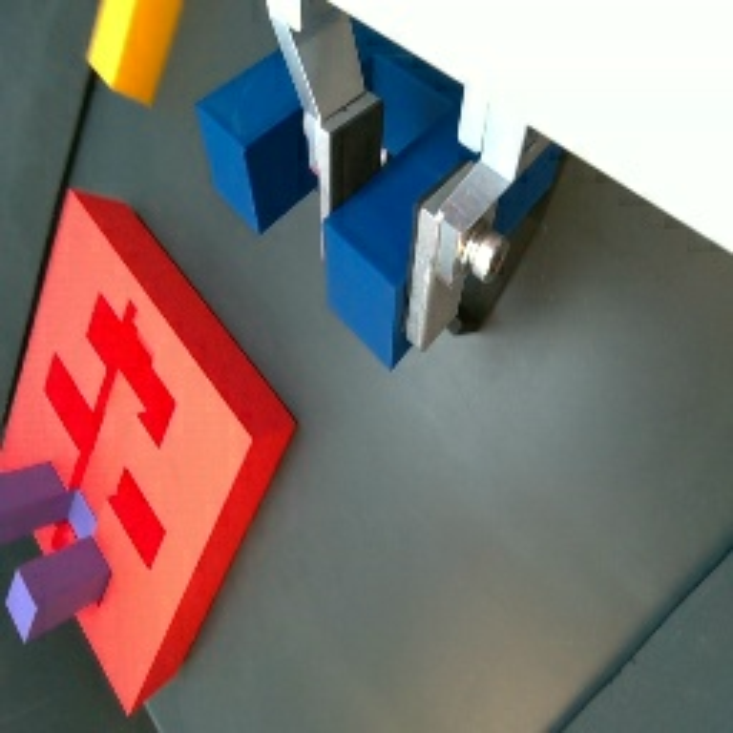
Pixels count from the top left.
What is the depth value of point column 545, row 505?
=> 25.8 centimeters, roughly.
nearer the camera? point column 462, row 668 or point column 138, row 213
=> Looks like point column 462, row 668.
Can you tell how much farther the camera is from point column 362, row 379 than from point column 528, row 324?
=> Point column 362, row 379 is farther by 5.1 centimeters.
